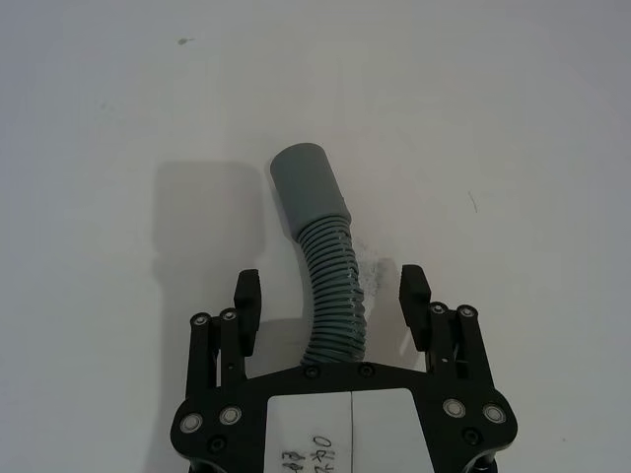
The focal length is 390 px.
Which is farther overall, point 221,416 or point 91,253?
point 91,253

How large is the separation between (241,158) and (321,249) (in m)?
0.068

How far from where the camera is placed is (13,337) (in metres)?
0.156

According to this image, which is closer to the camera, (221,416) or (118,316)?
(221,416)

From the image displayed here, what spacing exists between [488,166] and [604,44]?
0.466ft

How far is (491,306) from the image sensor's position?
186 millimetres

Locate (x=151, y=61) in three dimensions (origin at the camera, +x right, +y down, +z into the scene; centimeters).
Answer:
(-9.1, -9.6, 21.0)

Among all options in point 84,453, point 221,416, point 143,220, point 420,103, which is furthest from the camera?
point 420,103

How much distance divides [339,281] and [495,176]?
0.375ft

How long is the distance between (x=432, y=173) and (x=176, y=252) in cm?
13.6

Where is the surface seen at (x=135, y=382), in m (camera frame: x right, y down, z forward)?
(-0.074, 0.060, 0.156)

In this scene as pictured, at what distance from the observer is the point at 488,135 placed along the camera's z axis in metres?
0.221

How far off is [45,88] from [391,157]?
7.19 inches

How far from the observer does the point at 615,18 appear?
27.0 centimetres

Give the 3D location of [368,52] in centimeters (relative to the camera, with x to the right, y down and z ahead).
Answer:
(3.0, -11.0, 23.1)

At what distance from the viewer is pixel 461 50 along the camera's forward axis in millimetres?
241

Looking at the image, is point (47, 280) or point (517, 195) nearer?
point (47, 280)

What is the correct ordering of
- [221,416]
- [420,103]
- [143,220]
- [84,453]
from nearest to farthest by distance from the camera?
[221,416] → [84,453] → [143,220] → [420,103]

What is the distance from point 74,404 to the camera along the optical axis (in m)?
0.151

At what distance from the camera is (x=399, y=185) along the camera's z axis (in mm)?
202

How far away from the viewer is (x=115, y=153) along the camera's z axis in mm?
189

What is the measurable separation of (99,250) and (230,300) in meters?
0.063

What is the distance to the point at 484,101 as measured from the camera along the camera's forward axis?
0.229m
